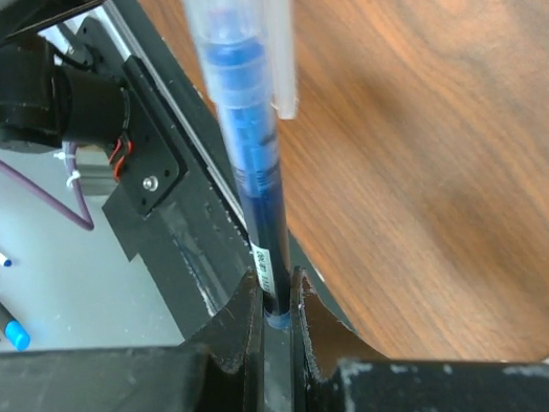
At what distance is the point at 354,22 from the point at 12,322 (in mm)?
539

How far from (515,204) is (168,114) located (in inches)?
10.94

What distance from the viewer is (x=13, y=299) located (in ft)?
1.758

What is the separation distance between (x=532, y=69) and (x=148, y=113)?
28.9 centimetres

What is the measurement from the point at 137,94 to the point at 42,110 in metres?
0.094

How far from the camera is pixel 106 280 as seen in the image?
0.425 metres

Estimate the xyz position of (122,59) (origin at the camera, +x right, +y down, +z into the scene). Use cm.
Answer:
(-14.2, -13.6, 39.1)

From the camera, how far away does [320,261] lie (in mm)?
293

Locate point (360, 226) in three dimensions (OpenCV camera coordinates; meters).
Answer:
(0.058, 0.014, 0.274)

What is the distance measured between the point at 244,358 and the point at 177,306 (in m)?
0.312

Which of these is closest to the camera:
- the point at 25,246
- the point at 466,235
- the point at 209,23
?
the point at 209,23

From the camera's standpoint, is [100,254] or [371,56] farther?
[100,254]

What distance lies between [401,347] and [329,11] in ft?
0.748

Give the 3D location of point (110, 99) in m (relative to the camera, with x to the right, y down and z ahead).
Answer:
(-0.140, -0.091, 0.357)

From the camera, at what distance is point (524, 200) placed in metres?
0.221

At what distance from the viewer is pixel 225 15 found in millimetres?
59

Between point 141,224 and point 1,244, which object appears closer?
point 141,224

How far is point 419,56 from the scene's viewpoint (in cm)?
25.0

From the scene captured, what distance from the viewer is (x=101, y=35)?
405mm

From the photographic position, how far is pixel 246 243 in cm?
32.8

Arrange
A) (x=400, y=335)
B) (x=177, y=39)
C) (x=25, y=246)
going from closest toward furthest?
(x=400, y=335) < (x=177, y=39) < (x=25, y=246)

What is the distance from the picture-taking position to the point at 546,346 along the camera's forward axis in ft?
0.710

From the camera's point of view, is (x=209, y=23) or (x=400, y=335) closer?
(x=209, y=23)
